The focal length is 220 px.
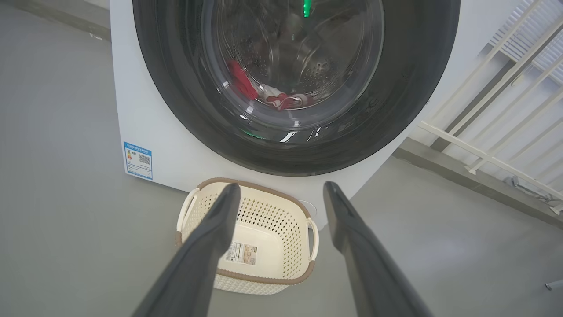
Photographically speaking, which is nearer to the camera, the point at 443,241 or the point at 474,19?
the point at 474,19

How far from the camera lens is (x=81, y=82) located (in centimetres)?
75.3

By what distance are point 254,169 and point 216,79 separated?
0.624 ft

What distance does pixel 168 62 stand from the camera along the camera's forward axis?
34.0 centimetres

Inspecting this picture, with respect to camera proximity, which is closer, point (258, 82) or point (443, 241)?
point (258, 82)

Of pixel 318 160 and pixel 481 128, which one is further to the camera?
pixel 481 128

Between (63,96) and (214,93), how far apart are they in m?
0.675

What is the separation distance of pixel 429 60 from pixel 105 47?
1212 mm

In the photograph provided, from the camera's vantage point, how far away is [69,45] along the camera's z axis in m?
0.847

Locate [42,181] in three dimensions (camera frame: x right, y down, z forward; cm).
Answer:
(-56.0, 6.9, 48.1)

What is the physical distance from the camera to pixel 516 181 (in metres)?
1.334

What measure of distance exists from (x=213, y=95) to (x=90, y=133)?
50.4 centimetres

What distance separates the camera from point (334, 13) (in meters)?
0.350

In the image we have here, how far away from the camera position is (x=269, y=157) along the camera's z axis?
0.423 m

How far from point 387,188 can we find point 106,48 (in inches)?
55.14

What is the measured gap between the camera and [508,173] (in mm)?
1318

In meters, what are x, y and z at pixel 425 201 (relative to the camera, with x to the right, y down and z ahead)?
(0.693, 0.233, 1.008)

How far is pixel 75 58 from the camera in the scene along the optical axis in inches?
32.15

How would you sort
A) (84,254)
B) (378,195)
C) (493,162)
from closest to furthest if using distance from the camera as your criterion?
(84,254) → (378,195) → (493,162)

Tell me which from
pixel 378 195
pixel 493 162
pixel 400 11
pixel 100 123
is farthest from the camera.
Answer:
pixel 493 162

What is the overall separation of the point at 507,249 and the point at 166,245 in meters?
1.439

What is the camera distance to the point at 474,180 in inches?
48.42

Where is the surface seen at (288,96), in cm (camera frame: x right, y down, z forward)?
(1.9, -12.1, 46.6)
